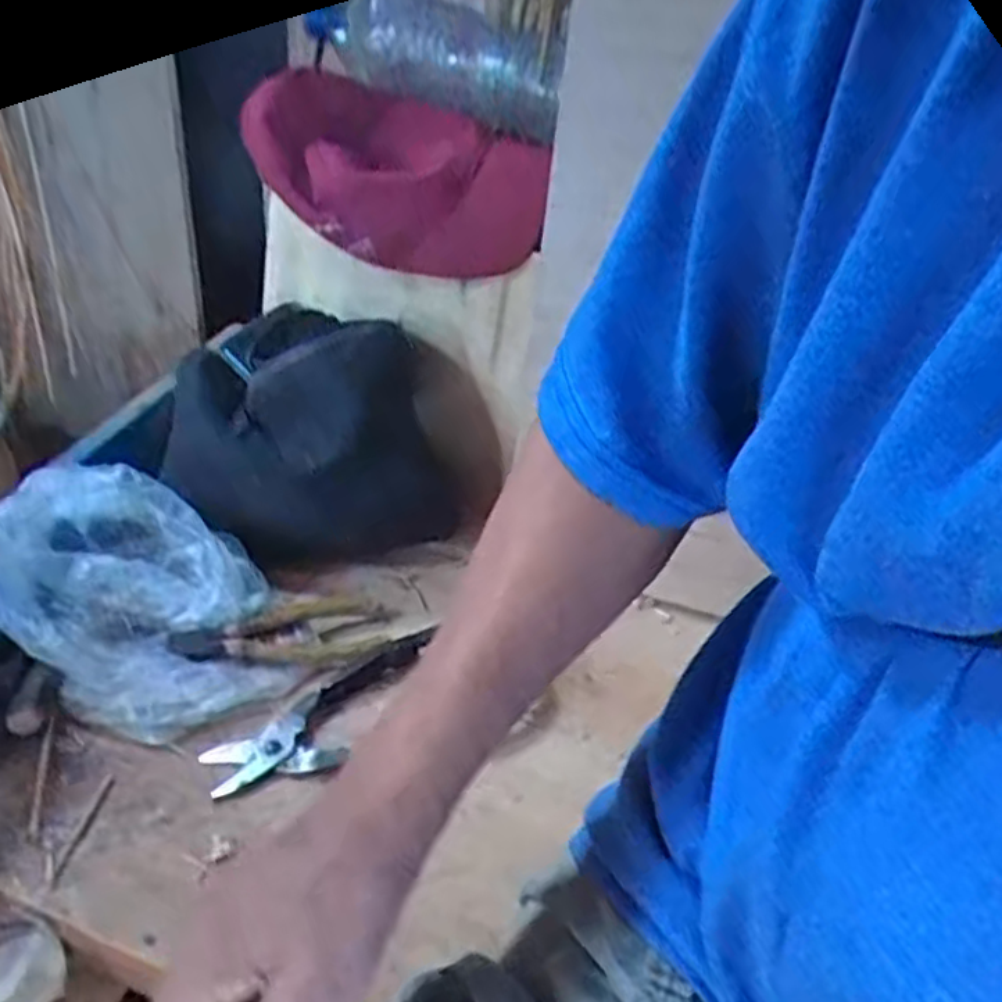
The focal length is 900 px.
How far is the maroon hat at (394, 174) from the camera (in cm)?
76.1
